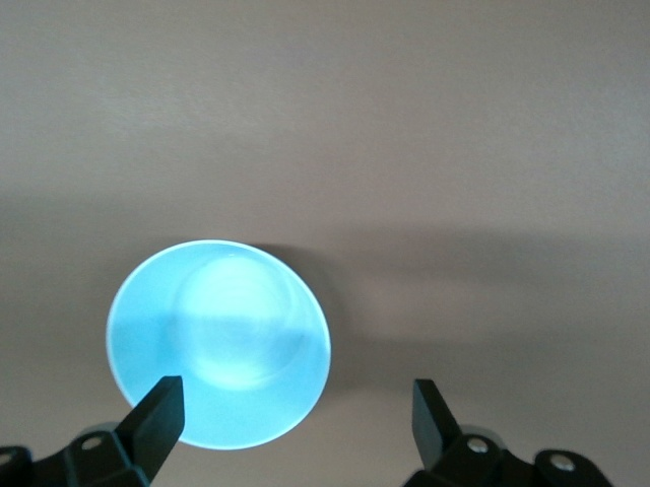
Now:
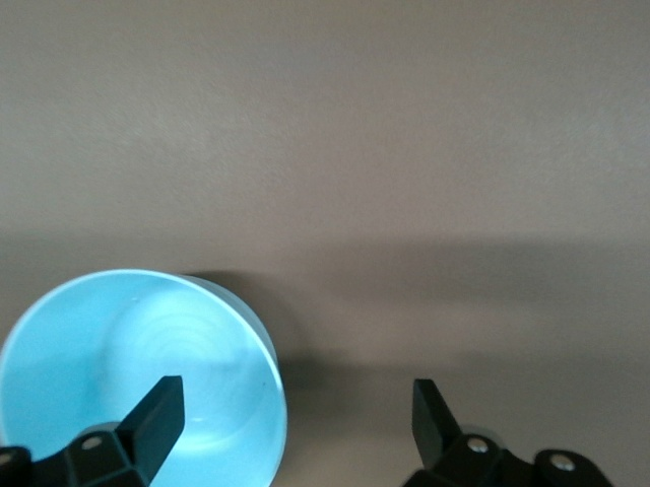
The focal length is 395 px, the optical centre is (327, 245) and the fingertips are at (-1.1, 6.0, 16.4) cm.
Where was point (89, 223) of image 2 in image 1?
[168, 199]
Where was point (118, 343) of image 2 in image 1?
[187, 299]
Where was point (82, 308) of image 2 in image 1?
[163, 272]
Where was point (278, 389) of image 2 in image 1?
[315, 342]
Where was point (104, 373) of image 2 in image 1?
[175, 324]
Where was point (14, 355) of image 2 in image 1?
[115, 313]
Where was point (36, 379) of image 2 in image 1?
[127, 330]
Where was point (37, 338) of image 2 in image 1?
[130, 298]
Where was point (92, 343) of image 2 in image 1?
[168, 300]
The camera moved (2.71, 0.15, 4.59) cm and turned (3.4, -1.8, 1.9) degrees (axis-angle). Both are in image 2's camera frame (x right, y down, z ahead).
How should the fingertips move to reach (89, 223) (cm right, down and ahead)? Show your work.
In image 1: (168, 199)
Lens distortion: small
Without the rotation = (168, 199) rotated by (-3.4, 1.8, -1.9) degrees = (182, 228)
Shift in x = 182 - 89 = 93 px
Pixels from centre = 182 - 327 = -145 px
Depth = (focal length * move right - pixels from centre * move ahead) / shift = (395 * 2.71 - (-145) * 4.59) / 93 = (1070.45 - (-665.55)) / 93 = 1736 / 93 = 18.7 cm
Right of the camera = (x - centre x) * depth / focal length = (89 - 327) * 18.7 / 395 = -11.3 cm
Down from the camera = (y - centre y) * depth / focal length = (223 - 245) * 18.7 / 395 = -1.0 cm
Offset = (right, down, depth) - fingertips = (-11.3, -1.0, 18.7) - (-1.1, 6.0, 16.4) = (-10.2, -7.0, 2.3) cm
Between the fingers? no
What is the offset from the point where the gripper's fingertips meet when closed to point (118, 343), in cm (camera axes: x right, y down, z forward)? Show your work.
In image 1: (187, 299)
Lens distortion: small
Without the rotation = (187, 299) rotated by (-3.4, 1.8, -1.9) degrees = (202, 327)
Shift in x = 202 - 118 = 84 px
Pixels from centre = 202 - 327 = -125 px
Depth = (focal length * move right - pixels from centre * move ahead) / shift = (395 * 2.71 - (-125) * 4.59) / 84 = (1070.45 - (-573.75)) / 84 = 1644.2 / 84 = 19.6 cm
Right of the camera ~ -10.6 cm
Down from the camera ~ 4.9 cm
Offset = (right, down, depth) - fingertips = (-10.6, 4.9, 19.6) - (-1.1, 6.0, 16.4) = (-9.5, -1.1, 3.2) cm
Between the fingers? no
